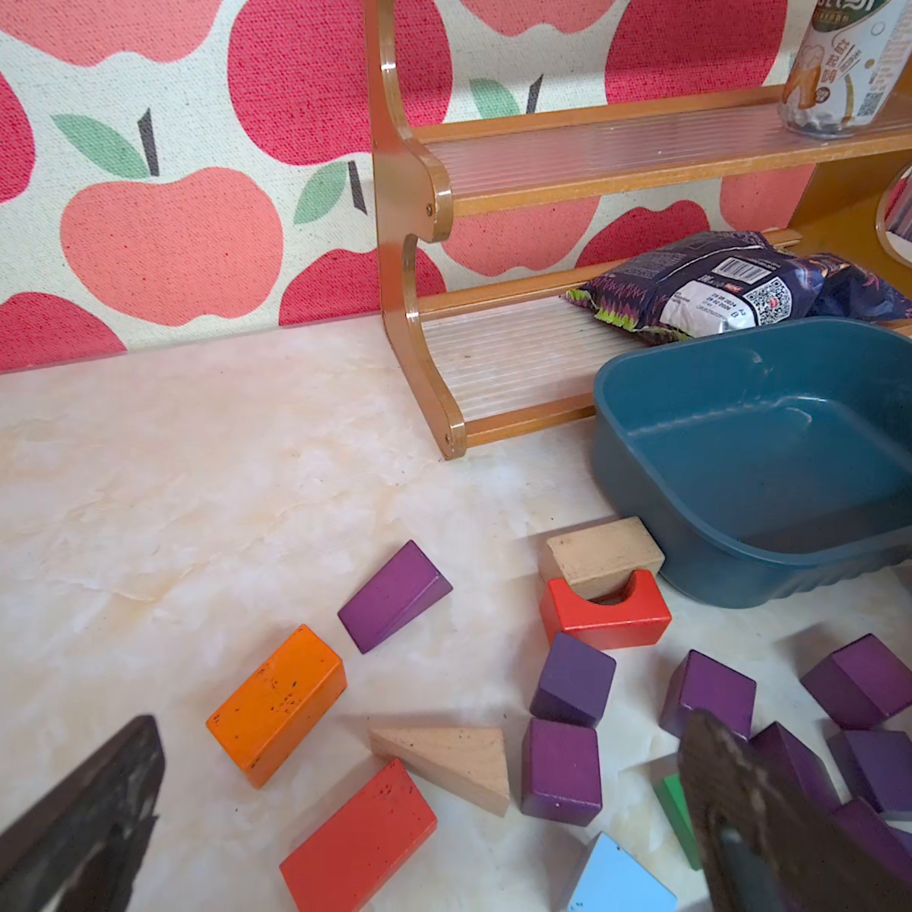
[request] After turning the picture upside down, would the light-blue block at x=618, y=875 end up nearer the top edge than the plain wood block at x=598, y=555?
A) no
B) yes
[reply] B
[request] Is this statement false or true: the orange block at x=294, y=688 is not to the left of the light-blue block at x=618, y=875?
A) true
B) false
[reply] B
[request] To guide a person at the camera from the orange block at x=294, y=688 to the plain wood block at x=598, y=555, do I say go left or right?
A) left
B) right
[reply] B
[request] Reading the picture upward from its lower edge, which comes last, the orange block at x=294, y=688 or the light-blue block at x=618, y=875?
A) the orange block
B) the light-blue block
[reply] A
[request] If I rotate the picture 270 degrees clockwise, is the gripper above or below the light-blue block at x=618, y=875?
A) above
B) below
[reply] B
